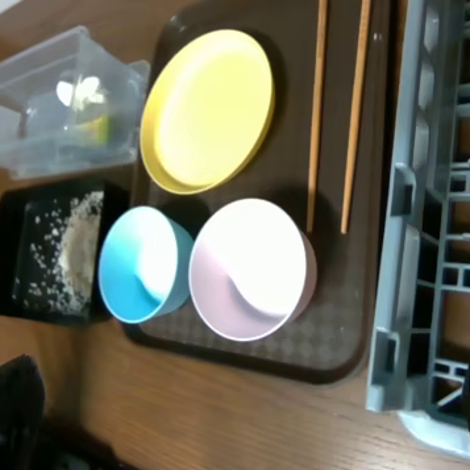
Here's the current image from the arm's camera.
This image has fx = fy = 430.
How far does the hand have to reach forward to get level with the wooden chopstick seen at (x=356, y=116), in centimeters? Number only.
30.5

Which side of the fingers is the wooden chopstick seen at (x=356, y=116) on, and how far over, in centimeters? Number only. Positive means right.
9.4

